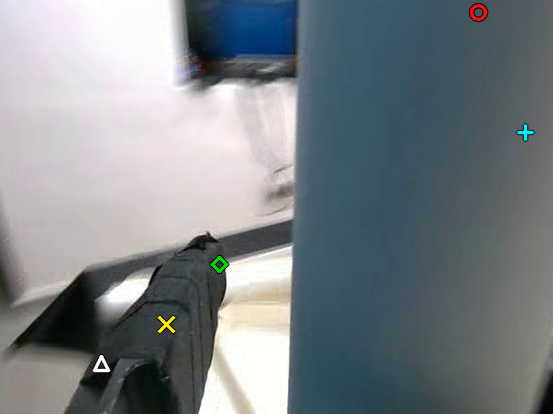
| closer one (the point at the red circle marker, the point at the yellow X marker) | the point at the red circle marker |
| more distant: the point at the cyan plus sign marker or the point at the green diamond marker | the point at the green diamond marker |
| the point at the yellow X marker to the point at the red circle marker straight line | 6 centimeters |
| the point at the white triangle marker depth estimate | 6 centimeters |
